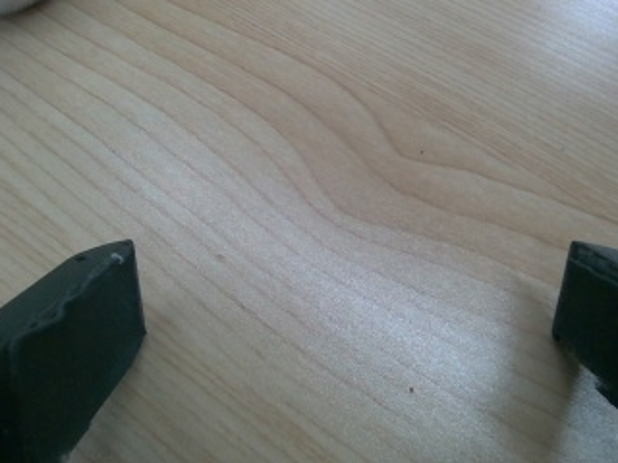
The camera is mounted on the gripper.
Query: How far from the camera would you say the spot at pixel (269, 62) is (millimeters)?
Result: Looks like 135 mm.
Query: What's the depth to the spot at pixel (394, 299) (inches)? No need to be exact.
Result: Looks like 4 in.
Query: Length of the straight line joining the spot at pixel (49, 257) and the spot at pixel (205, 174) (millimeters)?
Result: I'd say 45 mm.
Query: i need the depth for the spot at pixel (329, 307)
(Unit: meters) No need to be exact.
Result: Somewhere near 0.10 m.
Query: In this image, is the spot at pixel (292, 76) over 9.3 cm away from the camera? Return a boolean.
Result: true
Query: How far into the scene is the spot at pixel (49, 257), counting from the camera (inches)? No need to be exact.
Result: 4 in, roughly.
